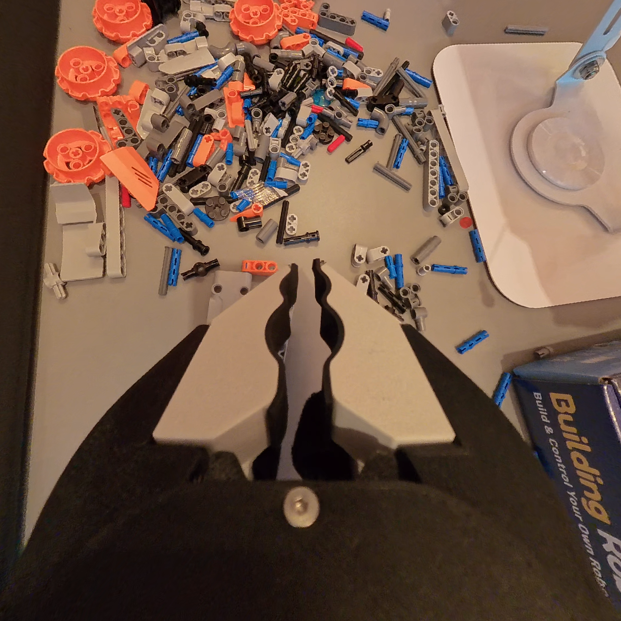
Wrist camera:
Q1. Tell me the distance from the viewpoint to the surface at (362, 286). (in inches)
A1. 7.8 inches

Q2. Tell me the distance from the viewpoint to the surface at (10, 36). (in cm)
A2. 18.4 centimeters

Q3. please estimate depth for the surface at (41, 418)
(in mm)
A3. 169 millimeters

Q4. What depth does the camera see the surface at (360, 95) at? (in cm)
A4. 22.3 centimeters

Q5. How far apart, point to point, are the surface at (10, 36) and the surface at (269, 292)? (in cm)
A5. 25.7 centimeters

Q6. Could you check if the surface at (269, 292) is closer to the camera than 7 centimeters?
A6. no

